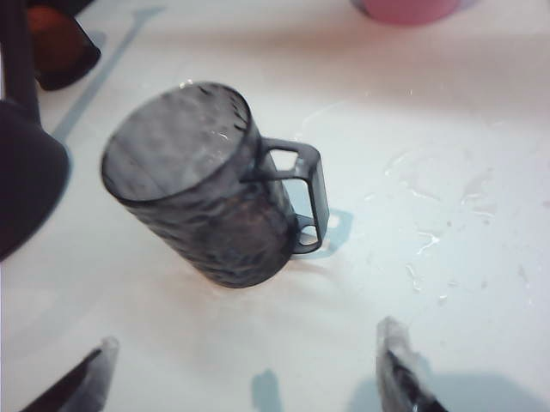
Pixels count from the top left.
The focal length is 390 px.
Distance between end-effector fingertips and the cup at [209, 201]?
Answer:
8.4 cm
